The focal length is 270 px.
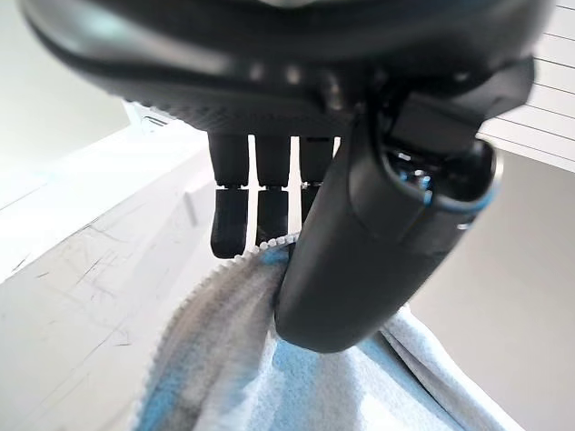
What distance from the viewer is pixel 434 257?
0.190ft

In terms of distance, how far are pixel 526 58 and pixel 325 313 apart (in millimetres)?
73

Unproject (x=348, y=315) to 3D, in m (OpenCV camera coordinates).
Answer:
(0.018, 0.029, 0.079)

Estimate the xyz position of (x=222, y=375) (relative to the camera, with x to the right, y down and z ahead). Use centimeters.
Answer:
(-2.7, 6.7, 11.4)

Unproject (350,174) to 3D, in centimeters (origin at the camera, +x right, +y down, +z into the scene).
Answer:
(1.2, -0.8, 5.3)

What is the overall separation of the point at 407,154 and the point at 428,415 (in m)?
0.163

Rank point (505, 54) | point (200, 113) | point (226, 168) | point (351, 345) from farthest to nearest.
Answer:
1. point (226, 168)
2. point (351, 345)
3. point (200, 113)
4. point (505, 54)

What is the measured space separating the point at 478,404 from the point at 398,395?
4.6 cm

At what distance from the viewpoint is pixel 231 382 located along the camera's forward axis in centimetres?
11.2

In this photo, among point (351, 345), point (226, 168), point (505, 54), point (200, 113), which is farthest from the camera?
point (226, 168)

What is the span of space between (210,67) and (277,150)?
0.296 ft

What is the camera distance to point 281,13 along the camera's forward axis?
4.3 centimetres

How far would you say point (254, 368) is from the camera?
0.380ft

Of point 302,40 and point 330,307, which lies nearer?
point 302,40

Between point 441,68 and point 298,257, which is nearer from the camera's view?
point 441,68

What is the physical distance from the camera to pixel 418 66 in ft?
0.141

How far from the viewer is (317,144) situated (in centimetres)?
13.4

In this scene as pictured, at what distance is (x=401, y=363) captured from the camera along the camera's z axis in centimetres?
15.7

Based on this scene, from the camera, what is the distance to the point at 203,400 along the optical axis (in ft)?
0.361

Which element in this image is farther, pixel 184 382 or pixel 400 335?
pixel 400 335

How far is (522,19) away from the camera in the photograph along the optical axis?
0.037 meters

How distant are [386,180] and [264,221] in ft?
0.350

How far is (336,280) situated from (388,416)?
0.119 meters
